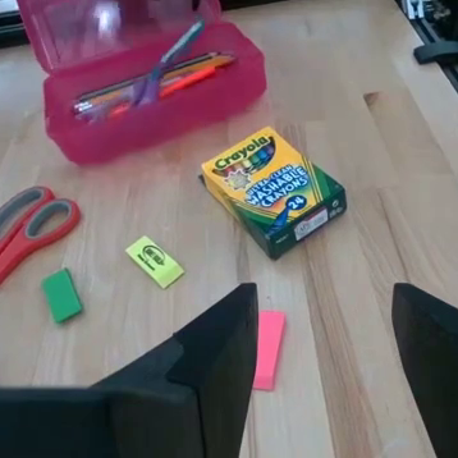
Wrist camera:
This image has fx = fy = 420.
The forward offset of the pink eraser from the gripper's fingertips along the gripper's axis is 14 cm.
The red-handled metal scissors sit 33 cm from the gripper's fingertips.
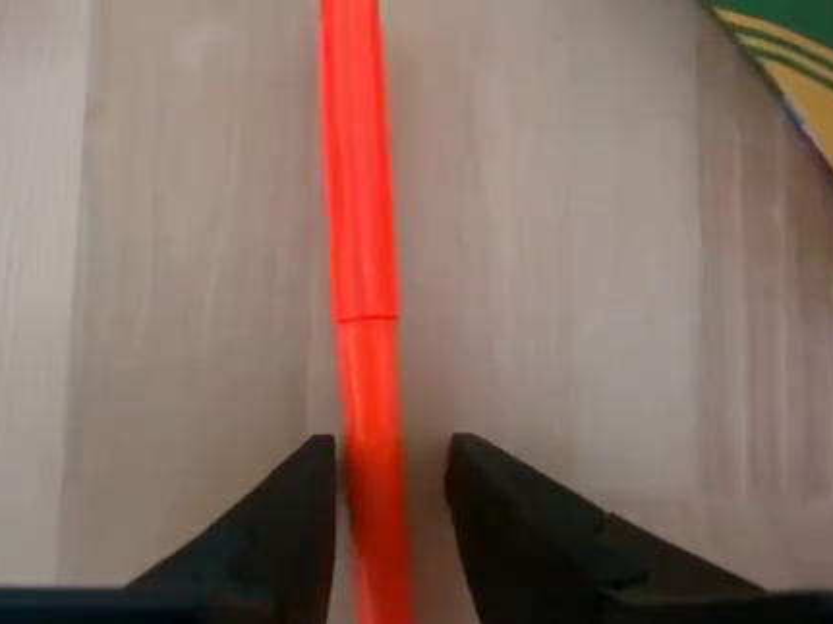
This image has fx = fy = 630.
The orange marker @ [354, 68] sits 6 cm from the gripper's fingertips.
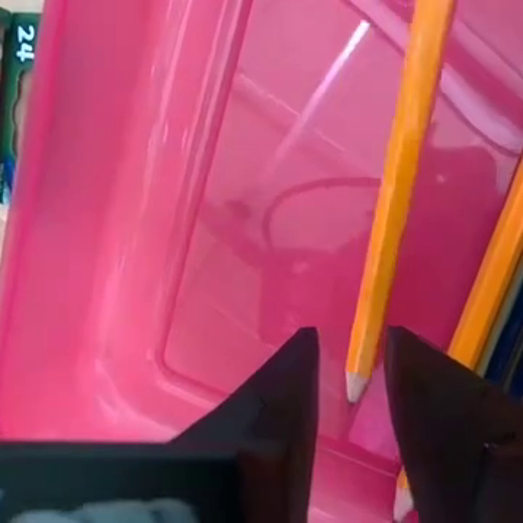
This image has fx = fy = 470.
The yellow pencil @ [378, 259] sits 2 cm from the gripper's fingertips.
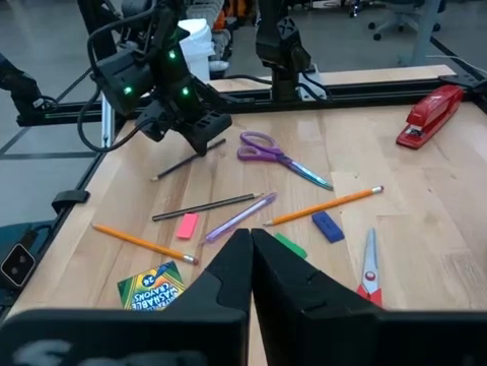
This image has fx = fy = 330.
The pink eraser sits 37 cm from the gripper's fingertips.
